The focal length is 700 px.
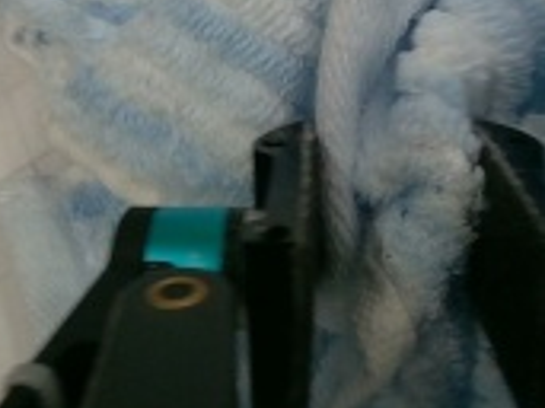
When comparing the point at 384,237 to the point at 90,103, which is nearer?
the point at 384,237

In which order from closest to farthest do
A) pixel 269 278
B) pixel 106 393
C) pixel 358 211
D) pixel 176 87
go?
pixel 106 393 → pixel 269 278 → pixel 358 211 → pixel 176 87

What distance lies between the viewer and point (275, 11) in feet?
0.383

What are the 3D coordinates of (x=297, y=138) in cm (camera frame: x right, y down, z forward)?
(0.4, -0.9, 9.9)

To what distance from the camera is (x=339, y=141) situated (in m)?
0.104

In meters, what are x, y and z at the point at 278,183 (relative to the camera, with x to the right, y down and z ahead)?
(0.001, -0.003, 0.090)

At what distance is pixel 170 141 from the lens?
0.126 metres

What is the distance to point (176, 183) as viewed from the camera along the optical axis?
128mm

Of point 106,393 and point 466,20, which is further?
point 466,20

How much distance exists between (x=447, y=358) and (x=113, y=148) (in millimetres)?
73

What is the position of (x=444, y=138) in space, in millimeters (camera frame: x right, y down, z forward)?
(24, -9, 94)

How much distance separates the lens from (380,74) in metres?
0.106

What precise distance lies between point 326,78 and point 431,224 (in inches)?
1.12

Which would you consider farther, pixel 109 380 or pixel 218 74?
pixel 218 74

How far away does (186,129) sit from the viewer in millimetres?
123

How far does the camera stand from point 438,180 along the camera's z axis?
0.306 feet

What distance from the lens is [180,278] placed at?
7.3 cm

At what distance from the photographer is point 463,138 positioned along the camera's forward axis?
3.72 inches

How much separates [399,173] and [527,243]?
2.2cm

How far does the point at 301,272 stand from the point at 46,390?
3.0 cm

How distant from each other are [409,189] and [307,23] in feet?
0.124

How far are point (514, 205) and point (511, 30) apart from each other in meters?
0.034

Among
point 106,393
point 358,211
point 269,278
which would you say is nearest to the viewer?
point 106,393
